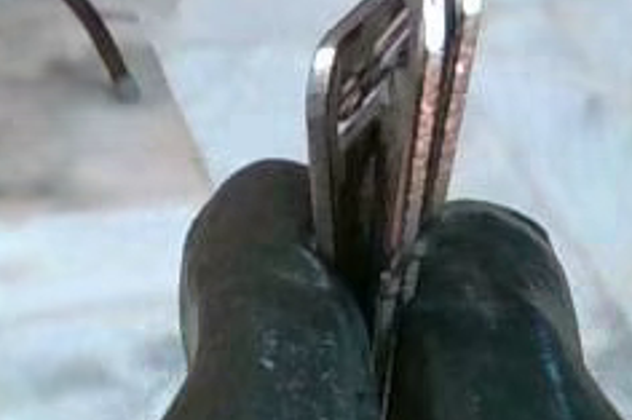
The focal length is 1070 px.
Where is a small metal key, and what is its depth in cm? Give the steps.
Location: (360, 68)
Endpoints: (308, 100), (458, 129)
Size in the image = sqrt((458 - 308)^2 + (129 - 100)^2) = 153 px
Real size ≈ 1.2 cm
Distance from the camera = focal length * real size / size in the image = 1070 * 1.2 / 153 = 8.4 cm
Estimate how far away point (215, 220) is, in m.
0.092
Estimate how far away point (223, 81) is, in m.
1.185
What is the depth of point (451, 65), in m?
0.073
